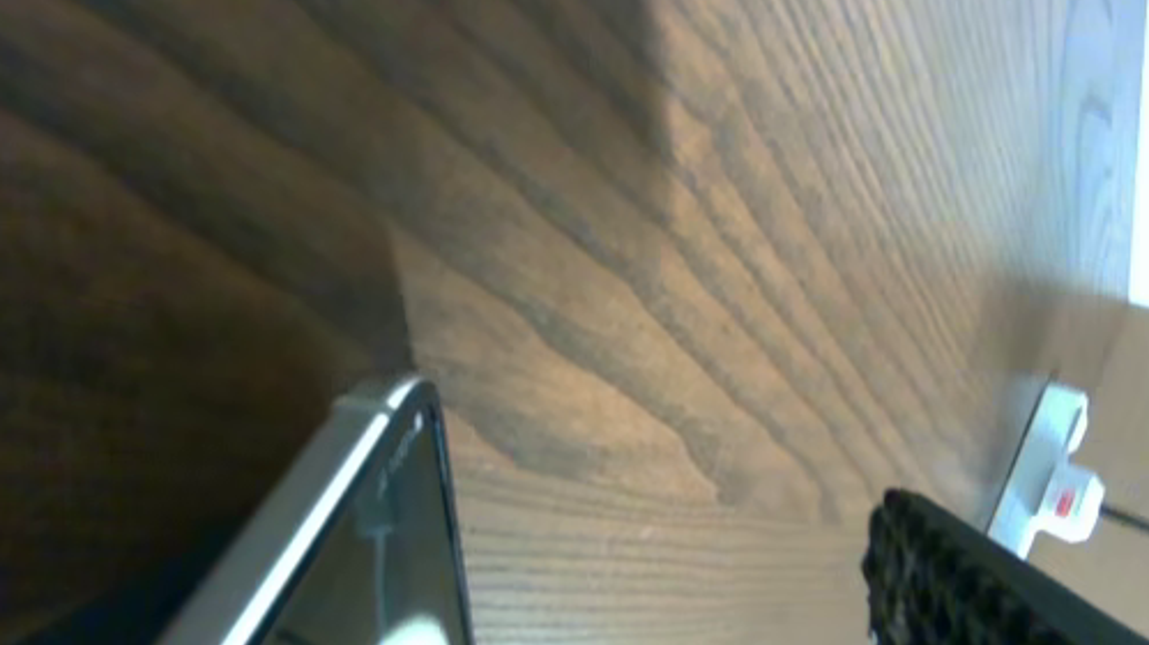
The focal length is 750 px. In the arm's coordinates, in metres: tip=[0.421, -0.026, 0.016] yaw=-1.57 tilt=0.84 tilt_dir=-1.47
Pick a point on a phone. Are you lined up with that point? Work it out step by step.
Phone: at (381, 593)
Where the gripper would land, going straight down: (443, 440)
Gap right in the image ≈ -0.024 m
Gap up in the image ≈ 0.001 m
Image right, in the arm's axes = (cos(yaw), sin(yaw)) = (cos(-1.57), sin(-1.57)) = (0.001, -1.000)
Image up, in the arm's axes = (-sin(yaw), cos(yaw)) = (1.000, 0.001)
Move = gap right × image right + gap up × image up = -0.024 × (0.001, -1.000) + 0.001 × (1.000, 0.001) = (0.001, 0.024) m
Target = tip + move = (0.421, -0.026) + (0.001, 0.024) = (0.422, -0.002) m
Length of the move = √(0.001² + 0.024²) = 0.024 m
Lined up (within 0.02 m)? 0.024 ≥ 0.02, so no
